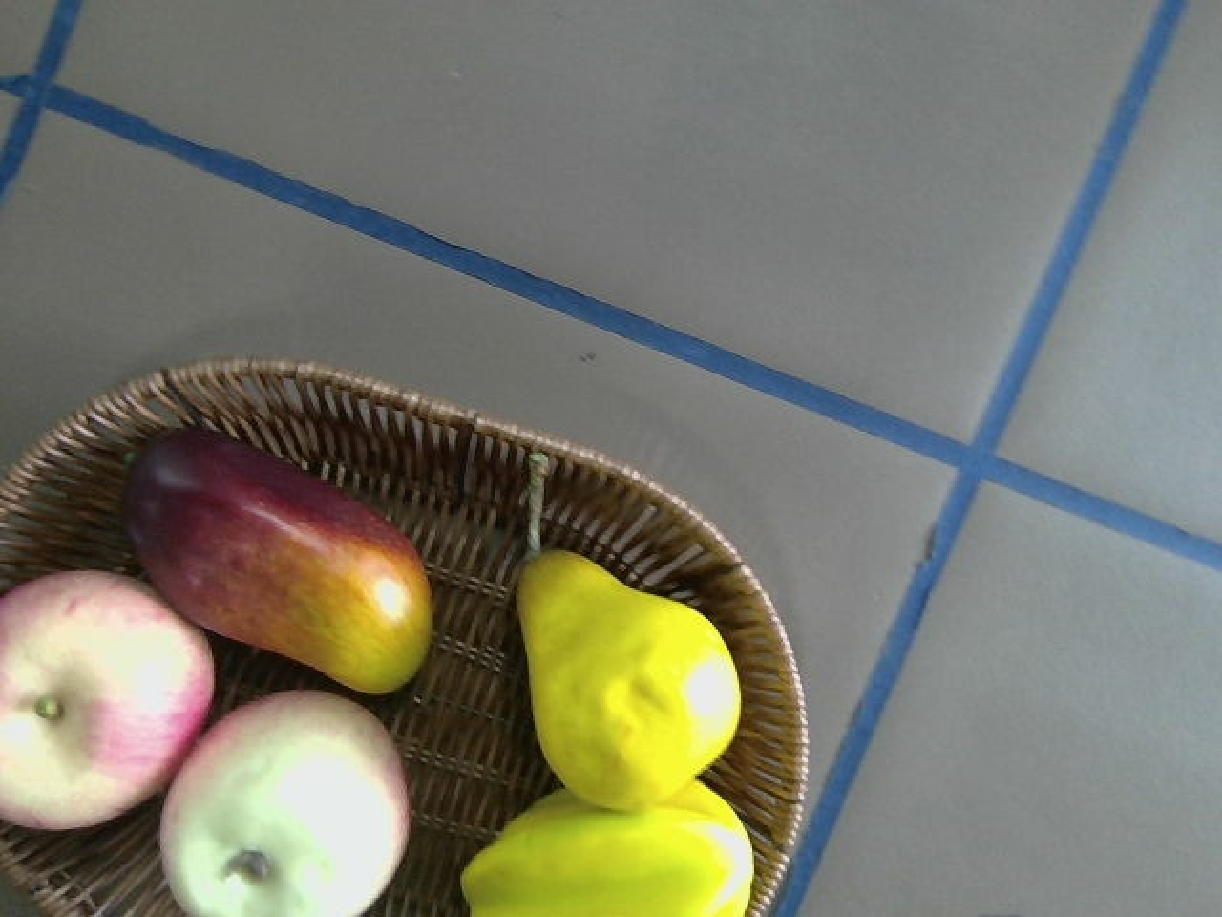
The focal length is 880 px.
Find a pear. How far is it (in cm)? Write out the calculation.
Pixel: (634, 677)
Opposite edges: (619, 581), (651, 804)
Span in the image = sqrt((651 - 619)**2 + (804 - 581)**2) = 225 px
Real span ~ 7.1 cm
Distance from the camera = focal length * real span / span in the image = 880 * 7.1 / 225 = 27.8 cm
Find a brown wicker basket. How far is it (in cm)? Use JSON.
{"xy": [440, 467], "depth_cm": 32.6}
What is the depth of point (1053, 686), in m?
0.354
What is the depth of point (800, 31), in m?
0.344
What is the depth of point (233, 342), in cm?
35.0
